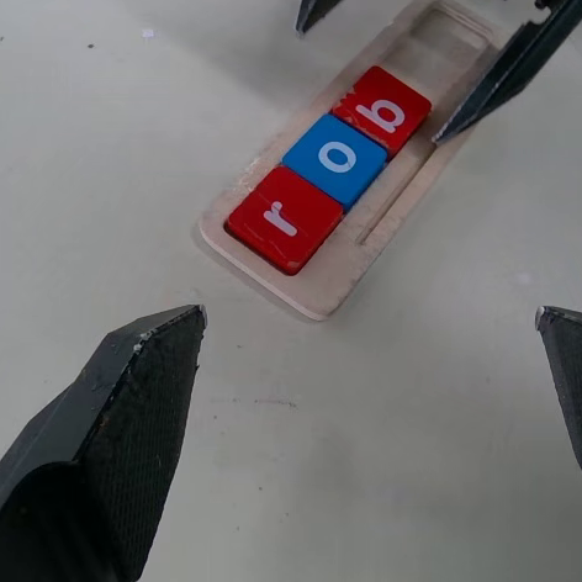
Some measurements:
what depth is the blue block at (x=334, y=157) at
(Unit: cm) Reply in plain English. The distance from the camera to the blue block at (x=334, y=157) is 18.7 centimeters.
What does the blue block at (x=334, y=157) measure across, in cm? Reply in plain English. In reality, the blue block at (x=334, y=157) is 3.2 centimeters wide.
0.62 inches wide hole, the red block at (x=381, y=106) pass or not No.
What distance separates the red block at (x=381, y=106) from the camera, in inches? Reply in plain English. From the lens, the red block at (x=381, y=106) is about 7.8 inches away.
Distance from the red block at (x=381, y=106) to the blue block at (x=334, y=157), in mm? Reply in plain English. The direct distance between the blue block at (x=334, y=157) and the red block at (x=381, y=106) works out to 33 millimeters.
